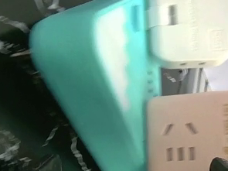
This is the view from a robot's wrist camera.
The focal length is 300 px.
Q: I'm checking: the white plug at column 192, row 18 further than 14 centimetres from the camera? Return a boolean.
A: True
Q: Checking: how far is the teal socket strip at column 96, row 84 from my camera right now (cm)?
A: 13.9 centimetres.
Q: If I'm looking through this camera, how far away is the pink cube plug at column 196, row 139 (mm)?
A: 164 millimetres.
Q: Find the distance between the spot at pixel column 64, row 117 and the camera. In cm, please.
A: 18.1 centimetres.
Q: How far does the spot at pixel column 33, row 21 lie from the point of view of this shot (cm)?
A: 17.4 centimetres.
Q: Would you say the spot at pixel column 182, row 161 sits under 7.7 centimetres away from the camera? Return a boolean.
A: False
